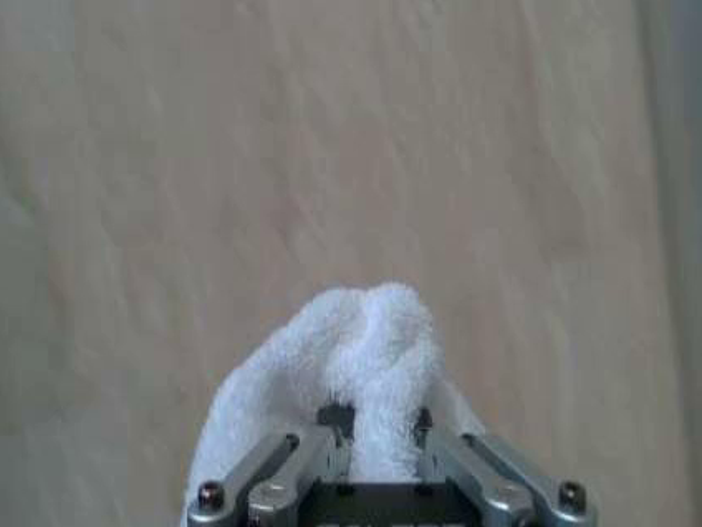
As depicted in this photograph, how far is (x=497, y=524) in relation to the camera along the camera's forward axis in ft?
0.442

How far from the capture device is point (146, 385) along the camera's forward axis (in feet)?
1.152

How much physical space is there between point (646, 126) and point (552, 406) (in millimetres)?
156

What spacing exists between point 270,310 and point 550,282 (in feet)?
0.620

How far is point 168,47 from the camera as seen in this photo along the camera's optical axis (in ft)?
1.089

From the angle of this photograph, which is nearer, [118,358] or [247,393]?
[247,393]

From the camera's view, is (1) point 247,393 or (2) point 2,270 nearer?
(1) point 247,393

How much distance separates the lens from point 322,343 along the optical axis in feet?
0.674

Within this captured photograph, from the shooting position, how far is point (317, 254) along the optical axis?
35.1 cm

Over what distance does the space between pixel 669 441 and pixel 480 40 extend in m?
0.247

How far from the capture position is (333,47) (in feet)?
1.115

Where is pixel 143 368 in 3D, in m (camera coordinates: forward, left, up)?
(0.350, 0.136, -0.051)

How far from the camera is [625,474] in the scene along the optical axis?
1.240 ft

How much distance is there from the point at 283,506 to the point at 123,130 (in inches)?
10.37

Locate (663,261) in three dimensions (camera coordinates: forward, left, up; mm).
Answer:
(369, -214, 1)

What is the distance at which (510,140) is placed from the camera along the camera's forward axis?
35.5 centimetres

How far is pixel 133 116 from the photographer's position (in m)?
0.334

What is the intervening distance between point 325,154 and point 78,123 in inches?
6.14

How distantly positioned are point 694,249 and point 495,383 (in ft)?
0.493

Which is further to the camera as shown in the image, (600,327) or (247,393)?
(600,327)

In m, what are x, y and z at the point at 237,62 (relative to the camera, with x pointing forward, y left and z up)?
(0.336, 0.072, 0.096)
